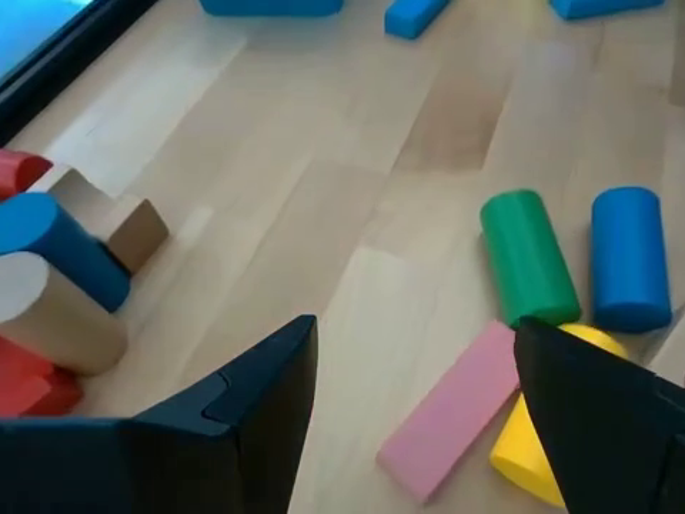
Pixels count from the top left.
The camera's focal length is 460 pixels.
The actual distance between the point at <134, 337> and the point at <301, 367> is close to 16.2 centimetres.
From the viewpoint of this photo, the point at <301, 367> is 8.8 centimetres away.
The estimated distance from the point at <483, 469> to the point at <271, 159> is 19.7 centimetres.
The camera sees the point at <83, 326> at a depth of 19.2 centimetres.
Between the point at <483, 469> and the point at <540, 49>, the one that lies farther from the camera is the point at <540, 49>.
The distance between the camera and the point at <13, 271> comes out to 17.3 centimetres.
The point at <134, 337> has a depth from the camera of 22.1 centimetres.
